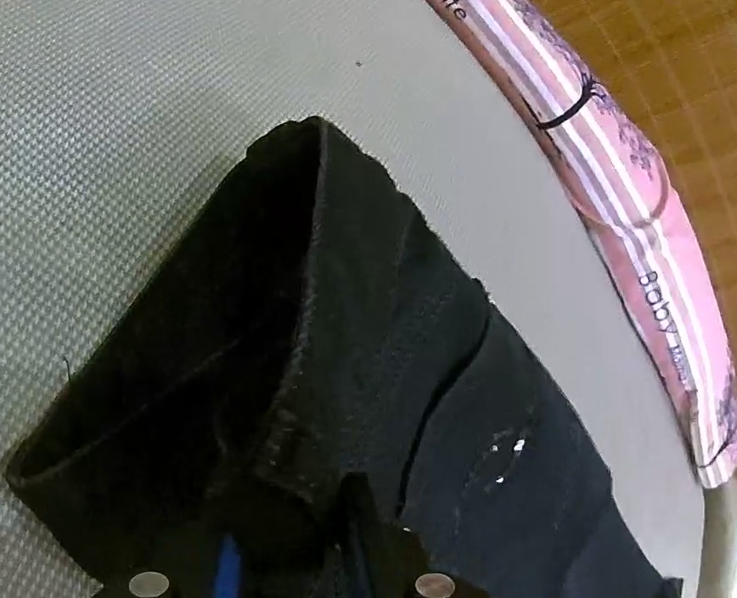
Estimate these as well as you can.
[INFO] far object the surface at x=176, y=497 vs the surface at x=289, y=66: the surface at x=289, y=66
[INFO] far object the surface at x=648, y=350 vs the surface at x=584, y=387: the surface at x=648, y=350
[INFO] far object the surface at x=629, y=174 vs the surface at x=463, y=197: the surface at x=629, y=174
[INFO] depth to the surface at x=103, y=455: 125 mm
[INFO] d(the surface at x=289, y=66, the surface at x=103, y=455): 215 mm
